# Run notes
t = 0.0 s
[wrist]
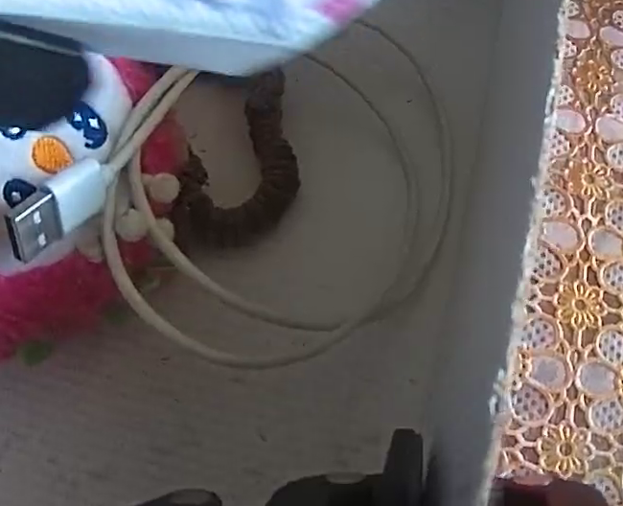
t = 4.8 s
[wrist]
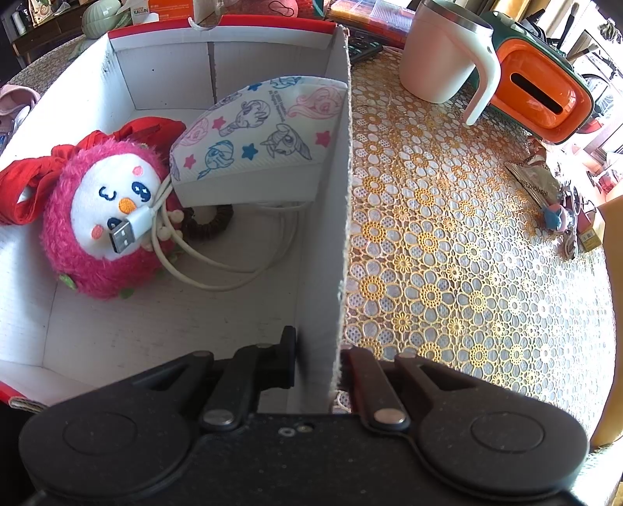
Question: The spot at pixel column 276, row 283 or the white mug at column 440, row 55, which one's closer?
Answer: The spot at pixel column 276, row 283

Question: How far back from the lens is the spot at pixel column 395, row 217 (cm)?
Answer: 22.2 centimeters

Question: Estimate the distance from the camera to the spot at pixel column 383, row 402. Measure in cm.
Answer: 6.1 centimeters

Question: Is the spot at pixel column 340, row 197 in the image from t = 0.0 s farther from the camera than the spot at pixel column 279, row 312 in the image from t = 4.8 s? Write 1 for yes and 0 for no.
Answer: 1

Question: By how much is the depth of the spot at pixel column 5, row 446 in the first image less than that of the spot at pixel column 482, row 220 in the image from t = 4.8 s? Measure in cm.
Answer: 4.2 centimeters

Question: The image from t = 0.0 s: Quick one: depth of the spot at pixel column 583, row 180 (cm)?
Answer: 20.9 centimeters

